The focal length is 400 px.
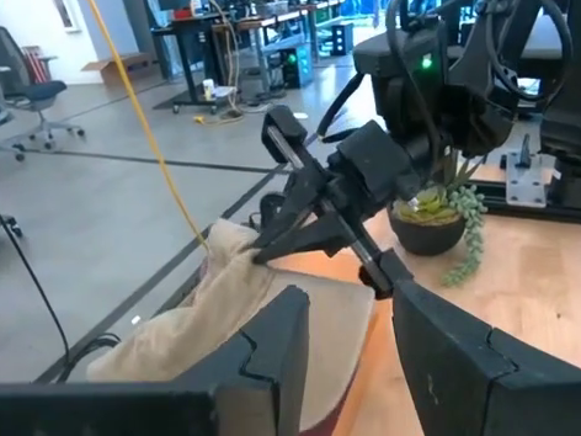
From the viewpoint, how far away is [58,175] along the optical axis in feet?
11.232

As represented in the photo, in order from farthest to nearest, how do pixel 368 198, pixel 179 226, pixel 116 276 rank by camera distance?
pixel 179 226 > pixel 116 276 > pixel 368 198

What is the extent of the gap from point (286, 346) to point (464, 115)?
1.087 ft

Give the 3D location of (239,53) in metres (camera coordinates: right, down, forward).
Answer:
(-0.605, -1.962, 4.802)

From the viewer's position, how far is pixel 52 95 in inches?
165.15

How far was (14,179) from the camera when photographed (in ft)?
11.472

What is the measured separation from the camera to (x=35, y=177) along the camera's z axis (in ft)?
11.359

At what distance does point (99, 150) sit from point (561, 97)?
4.057 metres

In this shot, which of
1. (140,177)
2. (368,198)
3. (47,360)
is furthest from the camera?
(140,177)

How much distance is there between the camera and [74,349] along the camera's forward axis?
167.6cm

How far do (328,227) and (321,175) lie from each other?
0.143ft

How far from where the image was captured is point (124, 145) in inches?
152.98

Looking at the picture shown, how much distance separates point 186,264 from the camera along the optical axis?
82.30 inches

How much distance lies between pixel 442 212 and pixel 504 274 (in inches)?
4.00

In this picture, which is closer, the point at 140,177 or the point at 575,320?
the point at 575,320

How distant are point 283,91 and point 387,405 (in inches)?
188.68

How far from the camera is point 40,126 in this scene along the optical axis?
4246mm

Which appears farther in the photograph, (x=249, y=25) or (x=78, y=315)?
(x=249, y=25)

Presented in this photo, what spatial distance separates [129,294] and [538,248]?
1.834 meters

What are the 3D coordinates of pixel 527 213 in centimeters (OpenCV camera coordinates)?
(33.2, -0.6, 53.9)

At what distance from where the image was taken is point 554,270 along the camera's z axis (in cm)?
44.7

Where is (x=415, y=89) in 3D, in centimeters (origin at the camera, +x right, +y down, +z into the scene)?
(9.8, -10.0, 30.7)

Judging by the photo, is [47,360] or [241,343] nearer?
[241,343]
